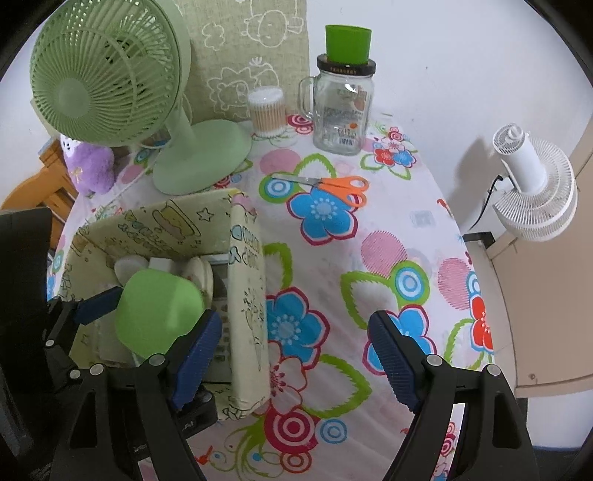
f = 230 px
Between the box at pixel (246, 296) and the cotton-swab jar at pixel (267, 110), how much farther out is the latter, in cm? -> The cotton-swab jar at pixel (267, 110) sits 15.7 cm further back.
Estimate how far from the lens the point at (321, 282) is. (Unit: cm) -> 22.5 cm, roughly.
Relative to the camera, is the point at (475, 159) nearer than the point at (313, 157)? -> No
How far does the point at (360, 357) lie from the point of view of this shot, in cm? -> The camera is 18.9 cm from the point at (360, 357).
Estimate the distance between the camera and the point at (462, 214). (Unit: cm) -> Close to 73.3 cm.
